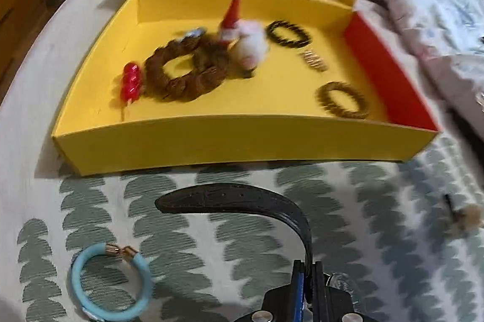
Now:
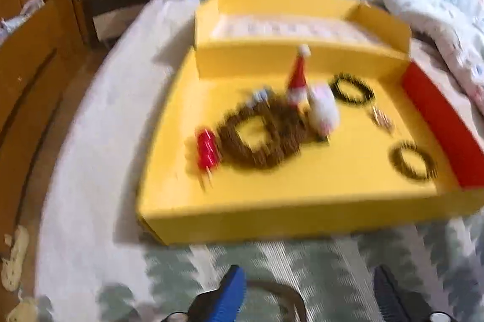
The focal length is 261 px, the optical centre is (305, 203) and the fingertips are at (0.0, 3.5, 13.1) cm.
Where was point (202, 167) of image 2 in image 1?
[125, 99]
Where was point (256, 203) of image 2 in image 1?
[165, 120]
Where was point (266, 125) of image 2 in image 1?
[193, 60]
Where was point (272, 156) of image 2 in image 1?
[191, 82]
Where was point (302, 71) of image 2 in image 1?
[237, 9]
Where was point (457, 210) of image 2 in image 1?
[388, 148]
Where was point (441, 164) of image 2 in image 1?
[375, 107]
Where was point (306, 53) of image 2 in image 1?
out of view
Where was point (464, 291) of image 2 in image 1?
[395, 237]
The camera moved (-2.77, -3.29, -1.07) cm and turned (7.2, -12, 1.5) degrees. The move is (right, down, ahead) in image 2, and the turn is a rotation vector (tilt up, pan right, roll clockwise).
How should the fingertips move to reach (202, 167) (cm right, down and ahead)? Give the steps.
Match in image 1: (125, 99)
Lens distortion: too large to triangulate
Depth ≈ 23.2 cm
Right of the camera ≈ -9.7 cm
Down from the camera ≈ -3.4 cm
From the fingertips = (right, down, depth) − fingertips = (-9.7, -3.4, 23.2) − (0.0, 3.5, 13.1) = (-9.7, -6.9, 10.1) cm
Would closing now pinch that exact spot? no
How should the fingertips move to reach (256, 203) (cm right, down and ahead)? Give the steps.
Match in image 1: (165, 120)
Lens distortion: too large to triangulate
Depth ≈ 17.0 cm
Right of the camera = (x − centre x) × depth ÷ focal length = (256 − 305) × 17.0 ÷ 261 = -3.2 cm
Down from the camera = (y − centre y) × depth ÷ focal length = (203 − 203) × 17.0 ÷ 261 = 0.0 cm
From the fingertips = (right, down, depth) − fingertips = (-3.2, 0.0, 17.0) − (0.0, 3.5, 13.1) = (-3.2, -3.5, 3.9) cm
Would closing now pinch that exact spot? no
